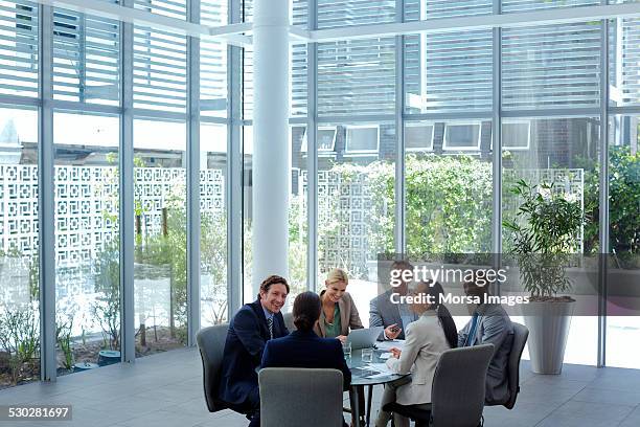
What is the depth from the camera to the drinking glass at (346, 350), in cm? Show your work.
Edges: (346, 340), (347, 360)
Real size parallel to the image plane ~ 13.9 cm
Apparent size = sqrt((347 - 346)**2 + (360 - 340)**2) = 20 px
Focal length ~ 910 px
Depth = focal length * real size / apparent size = 910 * 13.9 / 20 = 632.5 cm
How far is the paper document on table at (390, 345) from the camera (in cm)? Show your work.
Edges: (375, 346), (403, 344)
Real size parallel to the image plane ~ 21.1 cm
Apparent size = sqrt((403 - 375)**2 + (346 - 344)**2) = 28 px
Depth = focal length * real size / apparent size = 910 * 21.1 / 28 = 685.8 cm
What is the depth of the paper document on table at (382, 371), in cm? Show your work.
Edges: (370, 375), (393, 372)
Real size parallel to the image plane ~ 14.7 cm
Apparent size = sqrt((393 - 370)**2 + (375 - 372)**2) = 23 px
Depth = focal length * real size / apparent size = 910 * 14.7 / 23 = 581.6 cm
